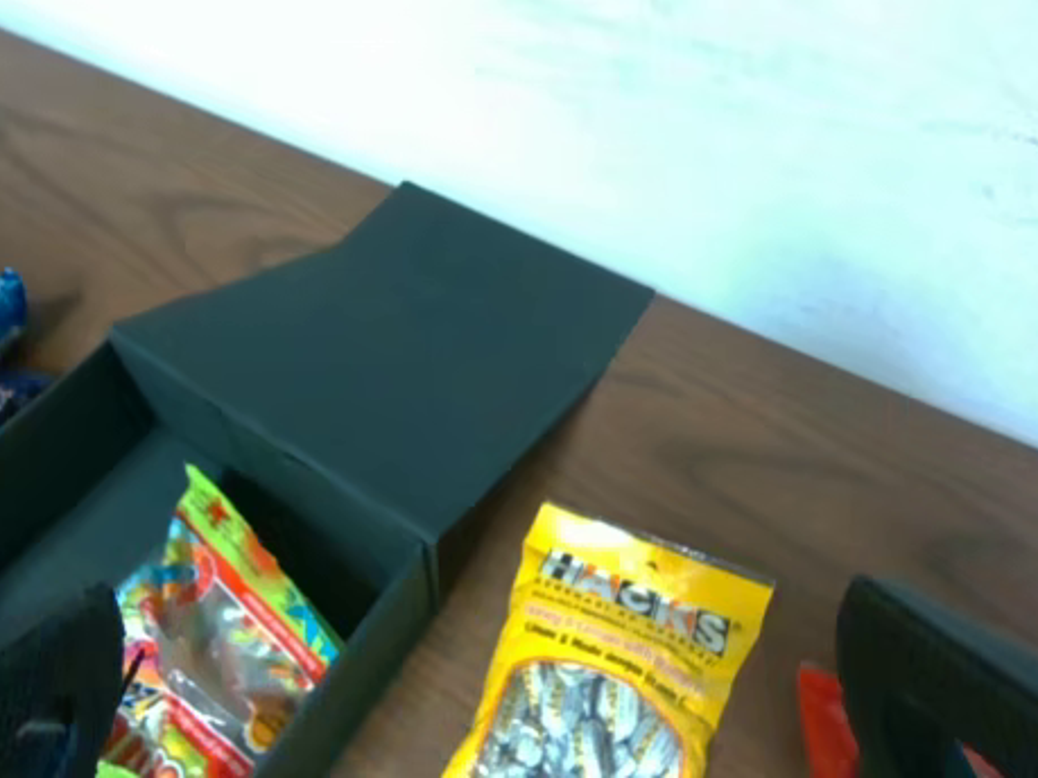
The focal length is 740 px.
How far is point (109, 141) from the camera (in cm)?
57.6
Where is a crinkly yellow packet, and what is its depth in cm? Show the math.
Pixel: (634, 623)
Edges: (500, 640), (720, 716)
Size in the image = √((720 - 500)² + (716 - 640)²) = 233 px
Real size ≈ 10.0 cm
Distance = focal length × real size / size in the image = 740 × 10.0 / 233 = 31.8 cm
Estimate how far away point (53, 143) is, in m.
0.575
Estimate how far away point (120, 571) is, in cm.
37.1
